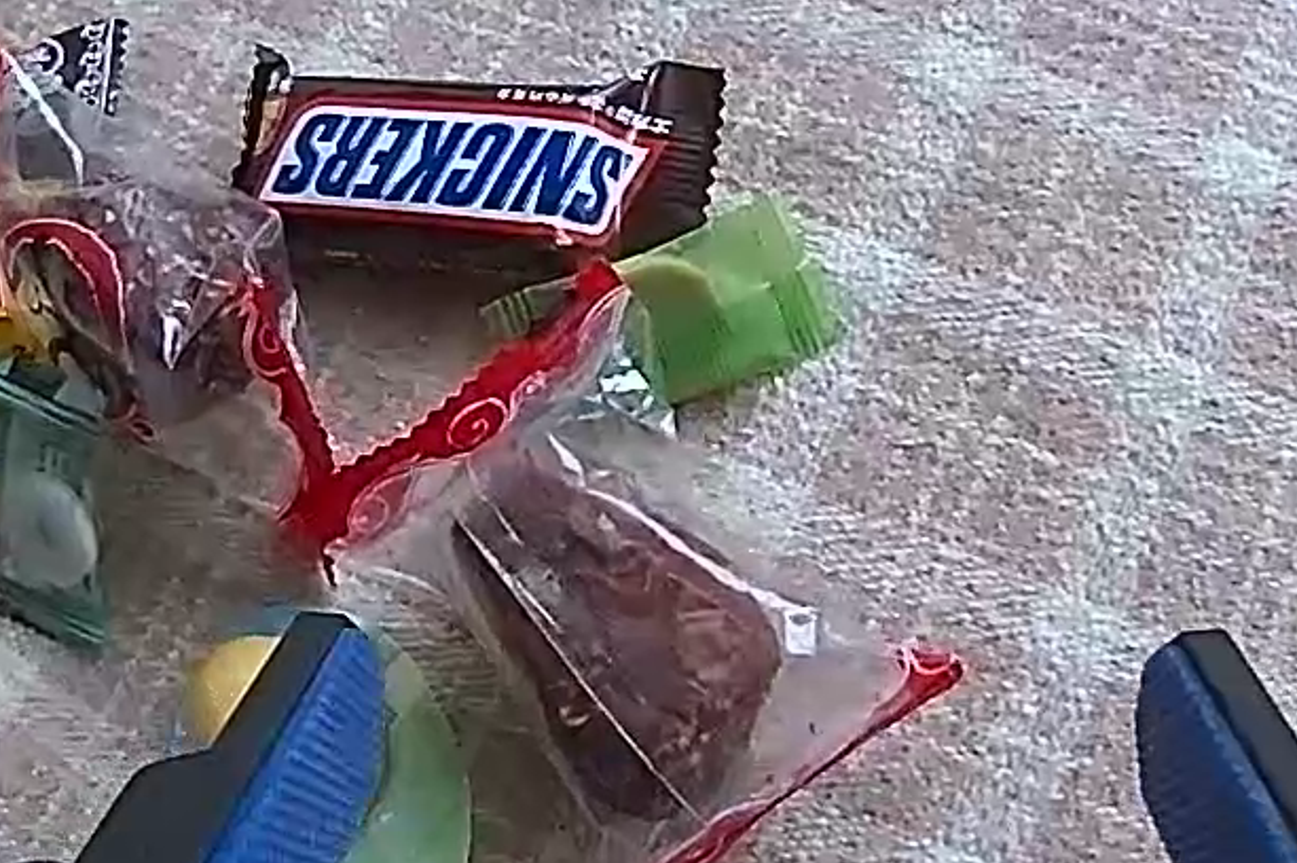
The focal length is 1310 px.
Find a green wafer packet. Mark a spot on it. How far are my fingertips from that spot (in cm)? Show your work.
Where the fingertips would meet: at (758, 667), depth ~ 12.9 cm
Green wafer packet: at (735, 301), depth ~ 18.4 cm
Forward = object depth - fingertip depth = 18.4 - 12.9 = 5.5 cm
Right of the fingertips ~ -0.3 cm
Down from the fingertips ~ -3.7 cm
Straight-line distance = sqrt(forward**2 + right**2 + down**2) = sqrt(5.5**2 + (-0.3)**2 + (-3.7)**2) = 6.6 cm
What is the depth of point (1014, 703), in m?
0.170
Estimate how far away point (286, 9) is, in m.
0.222
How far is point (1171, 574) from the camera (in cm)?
17.5
